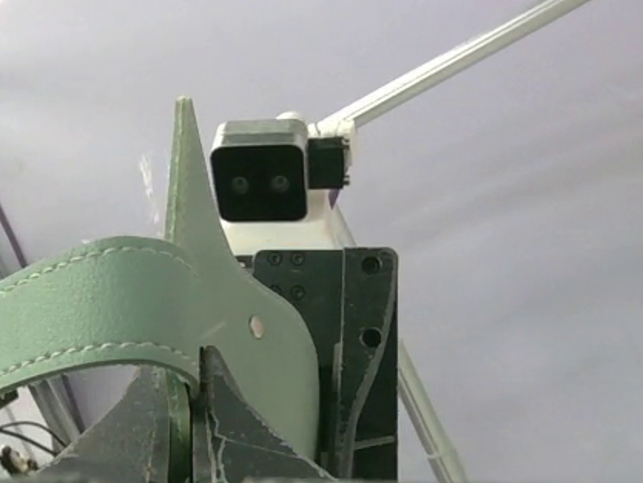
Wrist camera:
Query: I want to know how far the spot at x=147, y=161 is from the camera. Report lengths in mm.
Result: 748 mm.
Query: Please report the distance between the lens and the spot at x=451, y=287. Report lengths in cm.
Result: 72.4 cm.
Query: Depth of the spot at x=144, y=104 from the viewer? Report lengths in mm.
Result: 746 mm.
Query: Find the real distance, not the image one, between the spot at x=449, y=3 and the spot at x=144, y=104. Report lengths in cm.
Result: 33.3 cm.
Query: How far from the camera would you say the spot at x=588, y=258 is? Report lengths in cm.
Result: 70.9 cm.
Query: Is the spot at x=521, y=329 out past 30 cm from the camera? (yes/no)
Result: Yes.
